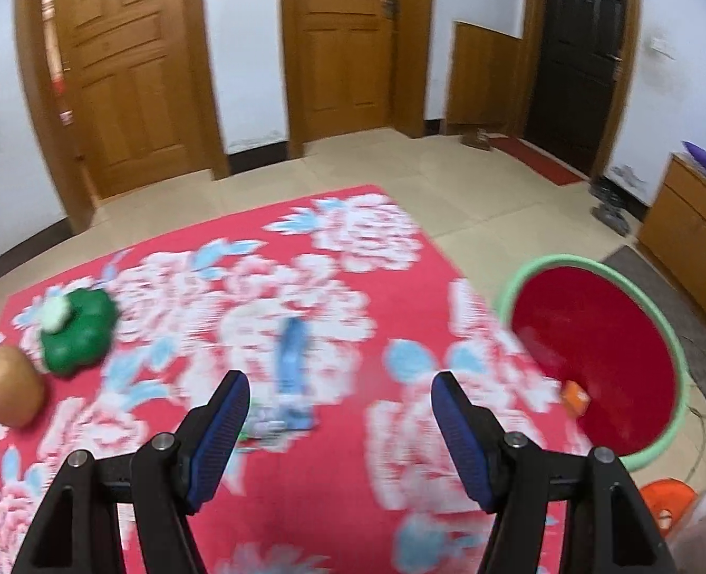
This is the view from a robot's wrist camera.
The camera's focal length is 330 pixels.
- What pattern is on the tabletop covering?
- It has large white and pink flowers with light blue leaves on a red background.
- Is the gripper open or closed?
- The gripper is open, with its two fingers spread apart.
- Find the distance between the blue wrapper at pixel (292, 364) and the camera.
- 21 cm
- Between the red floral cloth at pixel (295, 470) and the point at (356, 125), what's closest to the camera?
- The red floral cloth at pixel (295, 470)
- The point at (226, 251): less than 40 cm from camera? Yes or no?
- Yes
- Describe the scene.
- Two black gripper arms reach over a surface with a bright floral covering, where a green object, a tan rounded object and a small blue item lie. Beside it is a round, green-rimmed container with a dark red inside. Behind are a tiled floor, white walls, brown wooden doors and a dark door with a red mat.
